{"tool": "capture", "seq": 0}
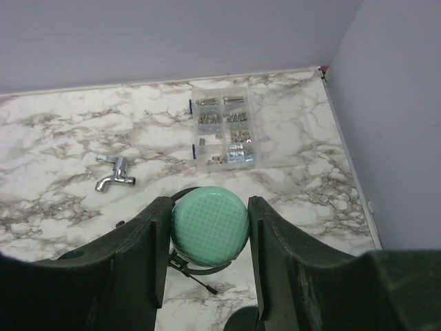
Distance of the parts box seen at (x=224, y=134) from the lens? 0.631 m
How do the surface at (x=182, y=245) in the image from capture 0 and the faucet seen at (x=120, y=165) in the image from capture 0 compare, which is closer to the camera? the surface at (x=182, y=245) in the image from capture 0
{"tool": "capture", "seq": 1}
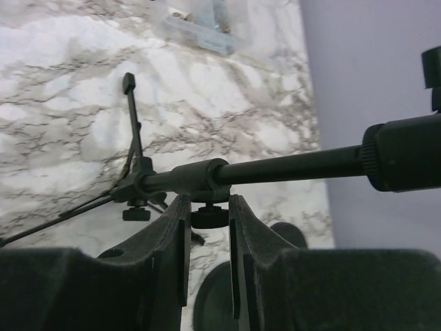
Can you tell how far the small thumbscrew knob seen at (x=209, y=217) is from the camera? 0.139 m
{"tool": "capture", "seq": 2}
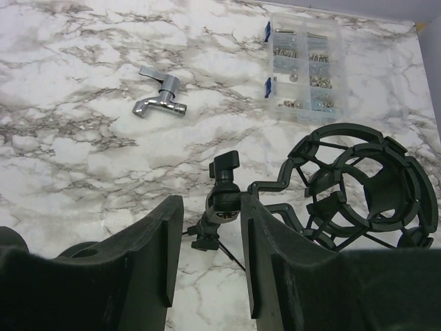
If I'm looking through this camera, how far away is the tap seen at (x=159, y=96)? 0.436 m
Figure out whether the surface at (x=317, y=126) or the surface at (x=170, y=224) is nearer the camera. the surface at (x=170, y=224)
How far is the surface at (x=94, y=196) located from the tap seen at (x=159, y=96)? 0.184 m
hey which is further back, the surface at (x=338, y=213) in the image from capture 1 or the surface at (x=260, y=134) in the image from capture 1 the surface at (x=338, y=213) in the image from capture 1
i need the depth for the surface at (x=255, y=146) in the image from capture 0 0.626 m
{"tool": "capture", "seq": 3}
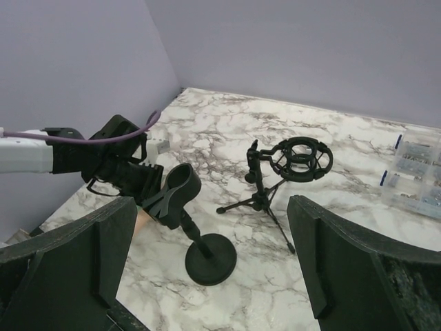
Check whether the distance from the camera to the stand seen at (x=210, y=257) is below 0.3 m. no
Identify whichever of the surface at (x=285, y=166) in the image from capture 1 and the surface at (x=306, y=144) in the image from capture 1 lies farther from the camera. the surface at (x=306, y=144) in the image from capture 1
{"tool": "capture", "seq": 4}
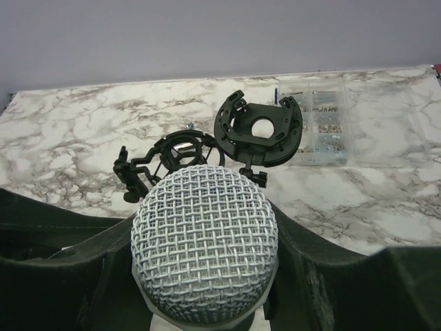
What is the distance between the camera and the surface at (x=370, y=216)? 0.452 m
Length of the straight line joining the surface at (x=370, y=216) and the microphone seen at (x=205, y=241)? 0.457 m
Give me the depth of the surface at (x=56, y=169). 0.615 m
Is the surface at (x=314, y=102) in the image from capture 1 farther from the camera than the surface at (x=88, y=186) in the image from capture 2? yes
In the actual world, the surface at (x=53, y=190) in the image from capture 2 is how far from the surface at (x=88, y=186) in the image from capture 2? 0.049 m
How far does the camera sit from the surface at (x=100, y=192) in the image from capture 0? 0.581 m
